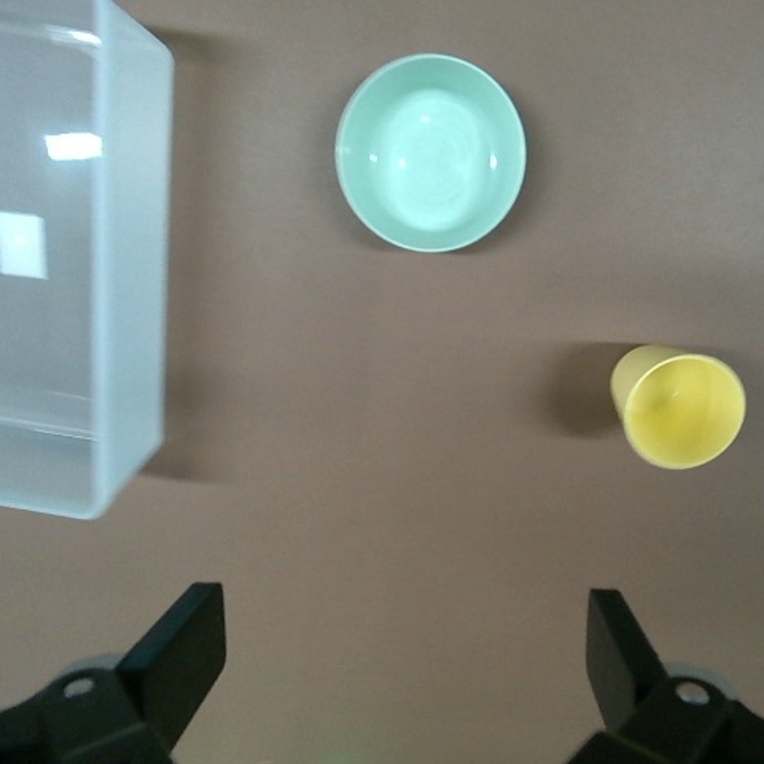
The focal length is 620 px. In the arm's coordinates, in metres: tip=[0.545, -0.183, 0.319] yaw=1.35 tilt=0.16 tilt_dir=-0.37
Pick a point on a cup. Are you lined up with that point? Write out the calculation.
Cup: at (680, 411)
Going straight down, the gripper lands at: (441, 369)
Gap right in the picture ≈ 0.178 m
Gap up in the picture ≈ -0.030 m
Picture right, in the arm's axes = (cos(yaw), sin(yaw)) = (cos(1.35), sin(1.35)) = (0.219, 0.976)
Picture up, in the arm's axes = (-sin(yaw), cos(yaw)) = (-0.976, 0.219)
Move = gap right * picture right + gap up * picture up = 0.178 * (0.219, 0.976) + (-0.030) * (-0.976, 0.219) = (0.068, 0.167) m
Target = tip + move = (0.545, -0.183) + (0.068, 0.167) = (0.613, -0.016) m
Distance to move = sqrt(0.068^2 + 0.167^2) = 0.180 m
Lined up (within 0.02 m)? 0.180 >= 0.02, so no
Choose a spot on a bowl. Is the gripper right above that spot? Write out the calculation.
Bowl: at (430, 152)
Going straight down, the gripper lands at: (441, 369)
Gap right in the picture ≈ -0.004 m
Gap up in the picture ≈ 0.158 m
Picture right, in the arm's axes = (cos(yaw), sin(yaw)) = (cos(1.35), sin(1.35)) = (0.219, 0.976)
Picture up, in the arm's axes = (-sin(yaw), cos(yaw)) = (-0.976, 0.219)
Move = gap right * picture right + gap up * picture up = -0.004 * (0.219, 0.976) + 0.158 * (-0.976, 0.219) = (-0.155, 0.031) m
Target = tip + move = (0.545, -0.183) + (-0.155, 0.031) = (0.390, -0.152) m
Distance to move = sqrt((-0.155)^2 + 0.031^2) = 0.158 m
Lined up (within 0.02 m)? 0.158 >= 0.02, so no
